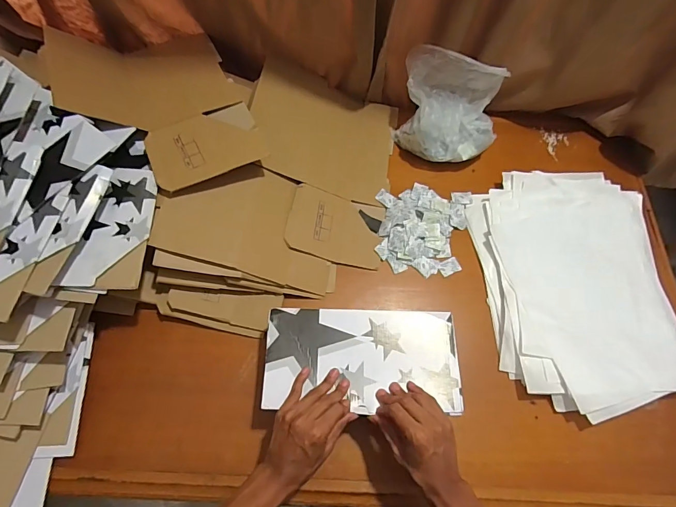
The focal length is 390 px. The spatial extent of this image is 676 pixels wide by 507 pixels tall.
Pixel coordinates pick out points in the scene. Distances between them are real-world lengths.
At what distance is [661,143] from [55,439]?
120.3 cm

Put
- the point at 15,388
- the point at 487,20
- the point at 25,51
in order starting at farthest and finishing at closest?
1. the point at 25,51
2. the point at 487,20
3. the point at 15,388

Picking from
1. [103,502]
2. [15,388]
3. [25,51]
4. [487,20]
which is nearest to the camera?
[15,388]

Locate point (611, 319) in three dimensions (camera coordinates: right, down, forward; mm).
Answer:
(475, 116, 672)

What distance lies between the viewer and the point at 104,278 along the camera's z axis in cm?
56.4

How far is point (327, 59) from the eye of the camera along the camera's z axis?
0.783 meters

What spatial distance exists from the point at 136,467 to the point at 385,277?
0.515 metres

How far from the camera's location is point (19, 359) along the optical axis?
22.95 inches

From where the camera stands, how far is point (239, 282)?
0.659 m

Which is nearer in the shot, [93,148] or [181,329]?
[93,148]

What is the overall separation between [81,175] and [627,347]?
3.010 ft

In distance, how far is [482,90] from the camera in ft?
2.642

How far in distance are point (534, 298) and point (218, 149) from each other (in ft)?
2.019

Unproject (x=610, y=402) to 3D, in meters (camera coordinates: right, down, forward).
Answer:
(0.425, 0.233, 0.604)

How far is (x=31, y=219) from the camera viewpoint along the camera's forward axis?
1.769 feet

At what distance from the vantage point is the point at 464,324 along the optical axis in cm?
70.6

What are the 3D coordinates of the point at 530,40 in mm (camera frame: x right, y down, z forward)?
(357, -395, 716)

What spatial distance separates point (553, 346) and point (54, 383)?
80.2 cm

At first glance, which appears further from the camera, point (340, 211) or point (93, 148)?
point (340, 211)

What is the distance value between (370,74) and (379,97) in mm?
100

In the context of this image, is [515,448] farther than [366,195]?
No

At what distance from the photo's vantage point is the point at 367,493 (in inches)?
23.26

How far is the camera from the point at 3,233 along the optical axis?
1.722 ft
